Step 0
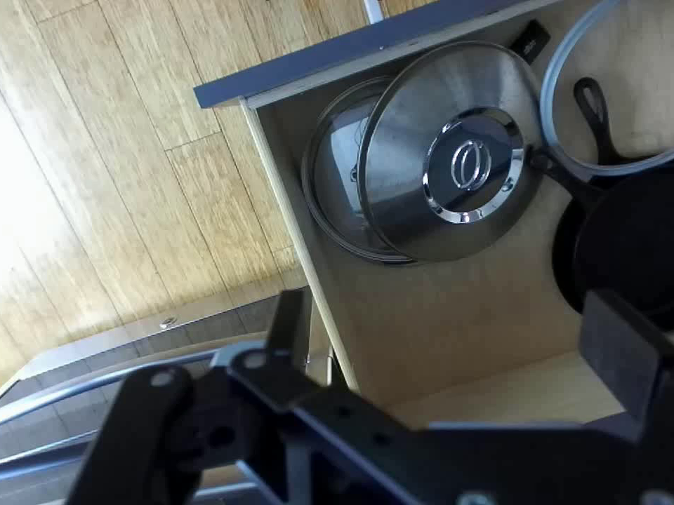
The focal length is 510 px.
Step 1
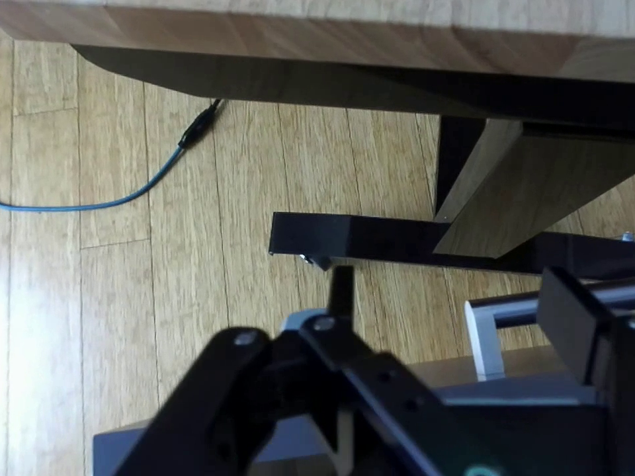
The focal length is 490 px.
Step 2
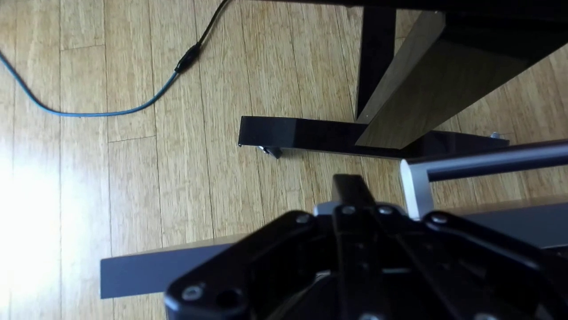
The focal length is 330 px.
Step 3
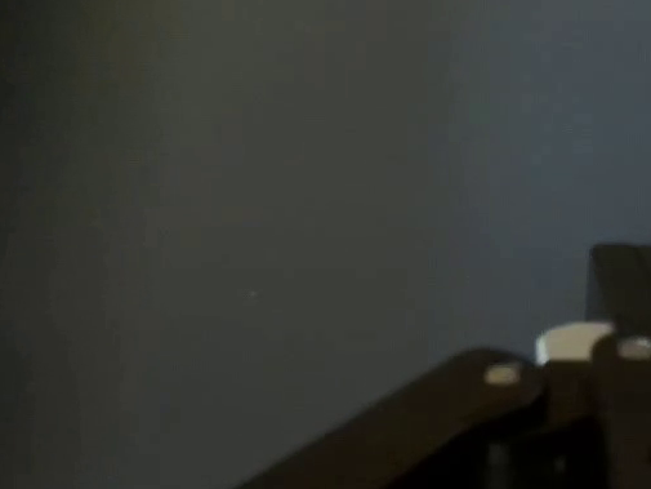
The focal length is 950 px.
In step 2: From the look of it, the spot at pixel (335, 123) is 0.78 m from the camera.
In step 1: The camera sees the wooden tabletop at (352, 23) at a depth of 0.19 m.
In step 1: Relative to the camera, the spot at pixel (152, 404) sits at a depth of 0.94 m.
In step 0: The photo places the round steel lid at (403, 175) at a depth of 0.62 m.
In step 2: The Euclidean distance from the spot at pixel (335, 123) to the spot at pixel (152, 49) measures 0.62 m.
